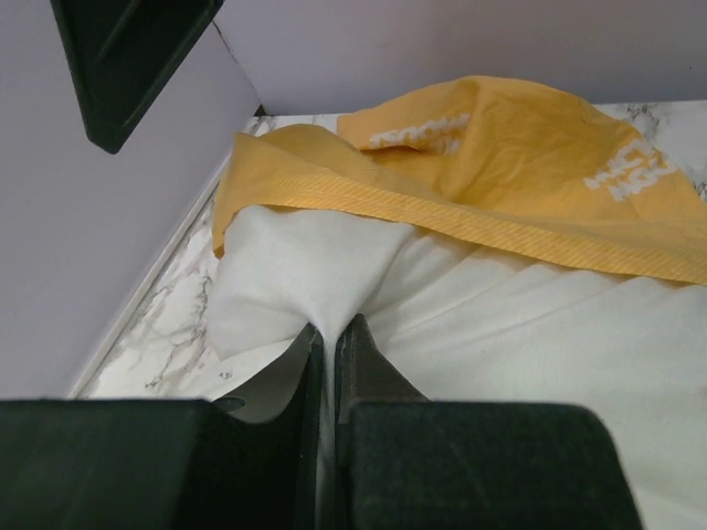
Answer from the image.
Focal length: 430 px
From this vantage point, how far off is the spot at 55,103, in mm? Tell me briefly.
The estimated depth of the spot at 55,103 from the camera is 477 mm.
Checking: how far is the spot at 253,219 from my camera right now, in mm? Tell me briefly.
Seen from the camera, the spot at 253,219 lies at a depth of 192 mm.
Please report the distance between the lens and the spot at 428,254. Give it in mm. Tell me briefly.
The camera is separated from the spot at 428,254 by 180 mm.
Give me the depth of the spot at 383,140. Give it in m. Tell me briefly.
Looking through the camera, the spot at 383,140 is about 0.507 m away.
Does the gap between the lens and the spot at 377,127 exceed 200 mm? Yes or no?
yes
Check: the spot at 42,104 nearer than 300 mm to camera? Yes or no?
no
